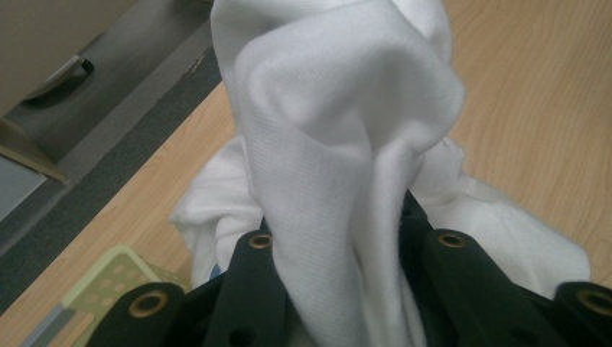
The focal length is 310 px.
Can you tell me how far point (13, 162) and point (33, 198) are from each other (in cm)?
17.1

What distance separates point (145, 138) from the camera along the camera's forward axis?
132.4cm

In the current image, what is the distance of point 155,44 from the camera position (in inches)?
64.46

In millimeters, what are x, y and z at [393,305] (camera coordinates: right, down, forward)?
(21, 31, 74)

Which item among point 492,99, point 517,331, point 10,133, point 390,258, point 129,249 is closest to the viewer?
point 517,331

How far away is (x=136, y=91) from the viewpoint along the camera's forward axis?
148.8 centimetres

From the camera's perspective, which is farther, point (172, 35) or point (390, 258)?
point (172, 35)

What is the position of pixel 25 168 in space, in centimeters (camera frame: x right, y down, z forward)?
(-107.8, -2.0, 119.0)

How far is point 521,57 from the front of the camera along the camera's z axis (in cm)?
35.3

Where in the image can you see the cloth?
(339, 145)

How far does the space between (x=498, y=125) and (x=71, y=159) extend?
1.628m

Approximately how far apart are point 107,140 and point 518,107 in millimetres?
1522

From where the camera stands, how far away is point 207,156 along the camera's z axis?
0.400 meters

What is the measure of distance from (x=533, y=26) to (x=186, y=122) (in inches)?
17.90

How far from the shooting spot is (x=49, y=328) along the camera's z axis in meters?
0.248

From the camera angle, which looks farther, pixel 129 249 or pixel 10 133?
pixel 10 133

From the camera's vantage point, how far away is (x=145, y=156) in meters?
1.273

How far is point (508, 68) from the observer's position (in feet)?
1.149
